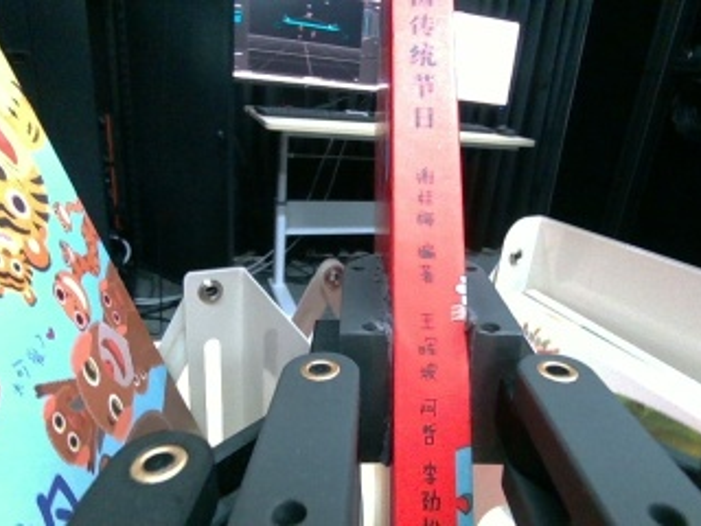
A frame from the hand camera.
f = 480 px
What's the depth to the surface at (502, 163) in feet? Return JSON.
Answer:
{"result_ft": 8.1}
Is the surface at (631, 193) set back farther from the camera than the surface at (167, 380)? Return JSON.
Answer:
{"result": true}
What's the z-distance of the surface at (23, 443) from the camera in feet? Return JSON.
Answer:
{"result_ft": 0.3}
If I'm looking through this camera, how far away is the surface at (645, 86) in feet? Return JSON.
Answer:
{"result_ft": 4.9}
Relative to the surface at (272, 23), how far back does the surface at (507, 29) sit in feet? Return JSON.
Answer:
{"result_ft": 1.0}
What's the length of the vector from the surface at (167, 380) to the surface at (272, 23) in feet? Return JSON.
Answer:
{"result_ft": 6.0}
